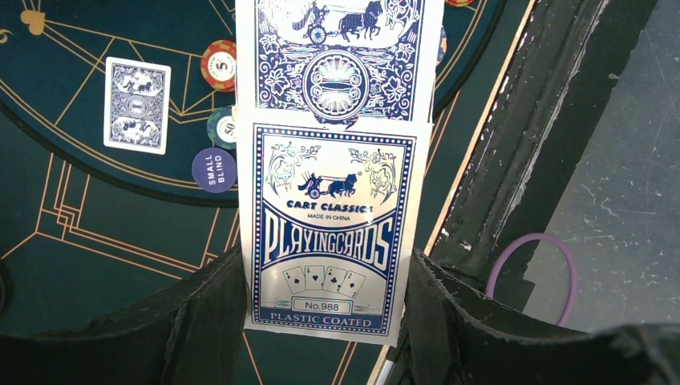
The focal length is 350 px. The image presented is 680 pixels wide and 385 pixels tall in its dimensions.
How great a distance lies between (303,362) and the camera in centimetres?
7.7

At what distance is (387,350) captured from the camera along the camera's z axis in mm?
32

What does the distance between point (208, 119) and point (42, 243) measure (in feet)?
0.771

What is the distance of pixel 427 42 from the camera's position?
0.109 m

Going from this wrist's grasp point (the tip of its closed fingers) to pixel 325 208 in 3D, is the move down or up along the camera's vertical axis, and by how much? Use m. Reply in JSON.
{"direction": "up", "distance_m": 0.019}

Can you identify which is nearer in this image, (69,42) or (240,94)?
(240,94)

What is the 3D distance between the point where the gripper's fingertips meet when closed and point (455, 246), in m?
0.277

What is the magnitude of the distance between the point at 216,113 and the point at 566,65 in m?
0.361

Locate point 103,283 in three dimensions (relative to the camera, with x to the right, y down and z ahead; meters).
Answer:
(-0.272, 0.099, 0.384)

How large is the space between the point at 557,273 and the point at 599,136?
15.7 centimetres

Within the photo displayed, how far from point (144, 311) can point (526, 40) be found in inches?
15.87

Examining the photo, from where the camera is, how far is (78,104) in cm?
34.4

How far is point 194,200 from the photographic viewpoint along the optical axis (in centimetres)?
36.7

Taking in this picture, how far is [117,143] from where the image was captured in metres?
0.352

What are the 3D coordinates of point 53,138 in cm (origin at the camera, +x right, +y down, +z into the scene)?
(-30.0, -5.9, 35.0)

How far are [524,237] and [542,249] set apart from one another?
0.160 feet

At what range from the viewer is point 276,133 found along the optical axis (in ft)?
0.375

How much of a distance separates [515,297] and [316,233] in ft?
1.181

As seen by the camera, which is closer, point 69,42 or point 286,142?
point 286,142

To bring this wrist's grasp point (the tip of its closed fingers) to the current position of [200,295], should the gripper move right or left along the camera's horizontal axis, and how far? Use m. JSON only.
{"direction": "left", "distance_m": 0.031}

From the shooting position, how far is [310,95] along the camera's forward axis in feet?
0.366

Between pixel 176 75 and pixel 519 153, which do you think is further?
pixel 519 153

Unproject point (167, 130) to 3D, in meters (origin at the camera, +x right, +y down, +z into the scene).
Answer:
(-0.182, -0.066, 0.350)

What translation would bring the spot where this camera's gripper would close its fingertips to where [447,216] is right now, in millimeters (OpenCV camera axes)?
(121, -1, 235)

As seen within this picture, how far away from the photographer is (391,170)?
0.390 feet
